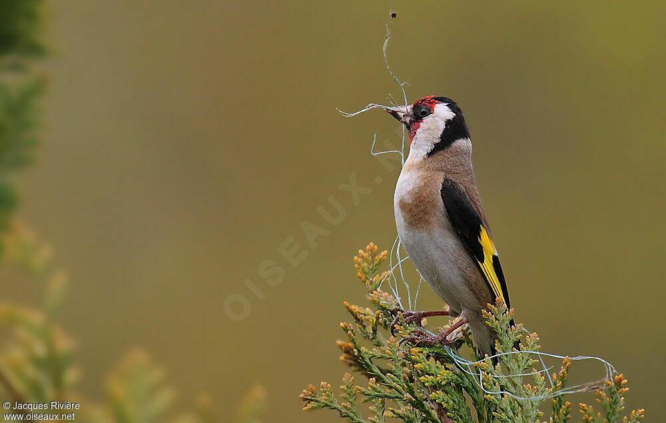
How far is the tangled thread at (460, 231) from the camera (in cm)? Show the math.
Edges: (360, 109), (534, 402)
Actual size ≈ 14.0 cm
Size in pixels = sqrt((534 - 360)^2 + (402 - 109)^2) = 341 px
Focal length ≈ 10900 px
Distance = focal length * actual size / size in pixels = 10900 * 14.0 / 341 = 447.5 cm
